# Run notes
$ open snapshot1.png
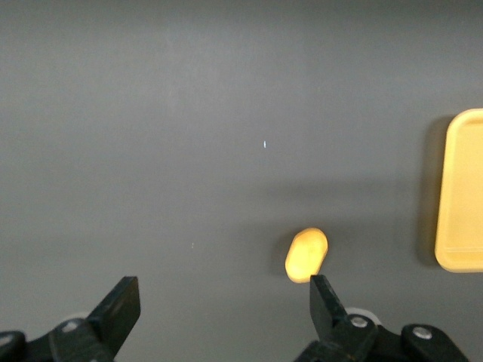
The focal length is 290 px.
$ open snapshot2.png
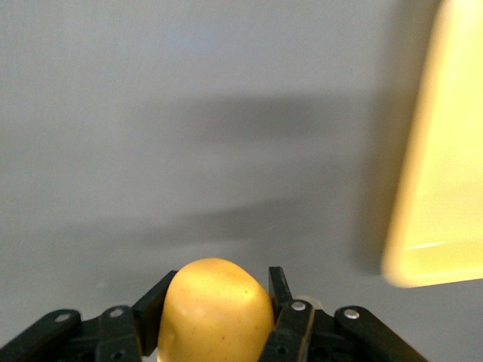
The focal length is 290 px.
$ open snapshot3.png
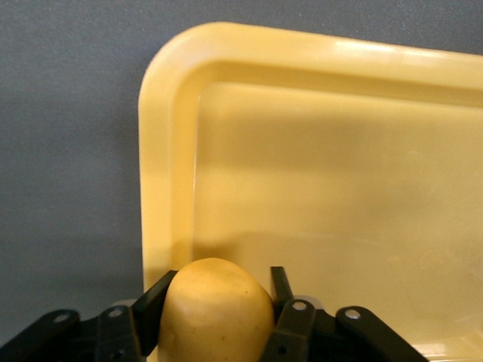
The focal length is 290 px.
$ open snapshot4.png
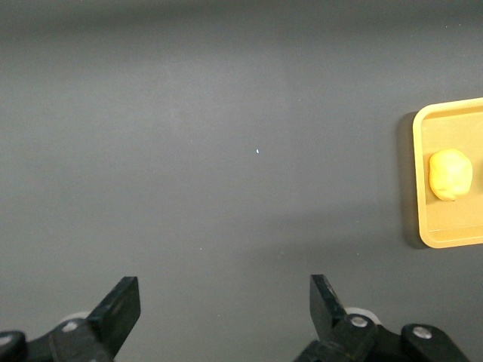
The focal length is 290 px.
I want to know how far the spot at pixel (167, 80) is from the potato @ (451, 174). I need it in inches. ~21.1 inches
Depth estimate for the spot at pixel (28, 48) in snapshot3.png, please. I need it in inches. ~5.5 inches
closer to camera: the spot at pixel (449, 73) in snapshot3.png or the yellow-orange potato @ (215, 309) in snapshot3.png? the yellow-orange potato @ (215, 309) in snapshot3.png
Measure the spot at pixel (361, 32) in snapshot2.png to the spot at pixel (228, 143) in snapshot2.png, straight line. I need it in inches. ~4.6 inches
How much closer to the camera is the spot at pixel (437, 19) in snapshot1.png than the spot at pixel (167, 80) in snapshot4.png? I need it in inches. 4.2 inches
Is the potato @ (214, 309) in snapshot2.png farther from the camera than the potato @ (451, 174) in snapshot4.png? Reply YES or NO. NO
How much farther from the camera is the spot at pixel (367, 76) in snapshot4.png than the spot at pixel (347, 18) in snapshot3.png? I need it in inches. 15.0 inches
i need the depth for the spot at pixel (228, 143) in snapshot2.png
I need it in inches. ~8.4 inches
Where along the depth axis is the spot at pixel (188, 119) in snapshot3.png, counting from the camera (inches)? ~5.8 inches
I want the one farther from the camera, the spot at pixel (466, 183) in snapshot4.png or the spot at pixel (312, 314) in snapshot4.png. the spot at pixel (466, 183) in snapshot4.png
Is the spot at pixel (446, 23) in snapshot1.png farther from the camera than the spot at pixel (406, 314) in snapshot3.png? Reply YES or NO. YES
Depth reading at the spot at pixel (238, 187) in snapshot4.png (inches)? ~22.2 inches
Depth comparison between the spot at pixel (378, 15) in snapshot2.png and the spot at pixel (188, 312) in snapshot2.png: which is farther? the spot at pixel (378, 15) in snapshot2.png
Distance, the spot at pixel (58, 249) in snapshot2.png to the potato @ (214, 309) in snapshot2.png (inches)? ~7.1 inches
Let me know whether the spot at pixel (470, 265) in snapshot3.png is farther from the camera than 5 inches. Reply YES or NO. YES
